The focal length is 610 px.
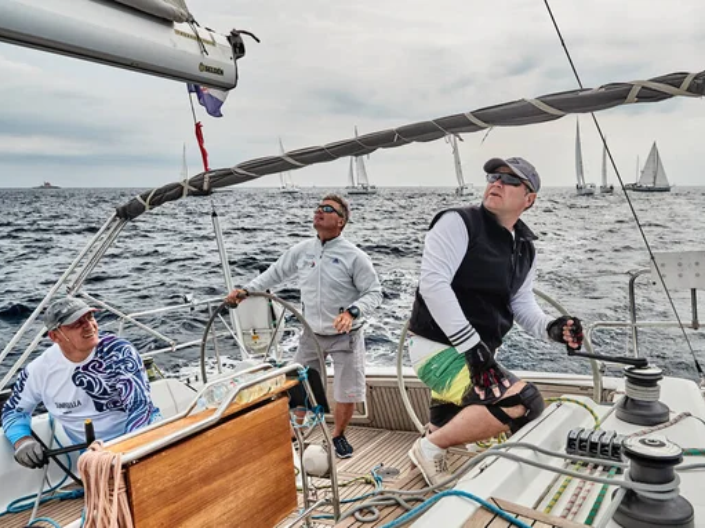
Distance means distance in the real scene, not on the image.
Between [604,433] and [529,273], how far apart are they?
2.57 feet

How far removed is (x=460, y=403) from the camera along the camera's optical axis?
2167 mm

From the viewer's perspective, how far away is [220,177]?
11.2 feet

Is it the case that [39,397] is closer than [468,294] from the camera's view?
No

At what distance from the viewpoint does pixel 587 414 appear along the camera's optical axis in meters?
2.26

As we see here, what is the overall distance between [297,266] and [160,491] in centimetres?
216

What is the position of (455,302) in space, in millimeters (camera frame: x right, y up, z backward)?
(350, -131, -2052)

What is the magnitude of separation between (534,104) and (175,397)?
272cm

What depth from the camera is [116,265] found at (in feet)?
55.4

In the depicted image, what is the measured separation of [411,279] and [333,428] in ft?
31.1

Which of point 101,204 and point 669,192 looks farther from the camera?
point 669,192

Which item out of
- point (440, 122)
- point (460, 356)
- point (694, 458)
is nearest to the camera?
point (694, 458)

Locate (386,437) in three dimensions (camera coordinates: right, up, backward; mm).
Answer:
(215, -1080, -3770)

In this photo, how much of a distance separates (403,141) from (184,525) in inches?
71.5

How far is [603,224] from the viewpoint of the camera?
30.8 meters

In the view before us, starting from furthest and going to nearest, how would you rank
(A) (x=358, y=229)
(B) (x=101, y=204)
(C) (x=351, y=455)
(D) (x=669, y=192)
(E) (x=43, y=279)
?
(D) (x=669, y=192), (B) (x=101, y=204), (A) (x=358, y=229), (E) (x=43, y=279), (C) (x=351, y=455)

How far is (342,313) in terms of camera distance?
10.0ft

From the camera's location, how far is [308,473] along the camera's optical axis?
2.26m

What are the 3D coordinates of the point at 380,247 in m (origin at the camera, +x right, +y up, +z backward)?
(0.87, 0.52, -19.02)

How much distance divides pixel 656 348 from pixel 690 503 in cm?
854

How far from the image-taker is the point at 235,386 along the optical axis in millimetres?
1896

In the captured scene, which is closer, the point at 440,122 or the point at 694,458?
the point at 694,458

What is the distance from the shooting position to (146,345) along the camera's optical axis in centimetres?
820
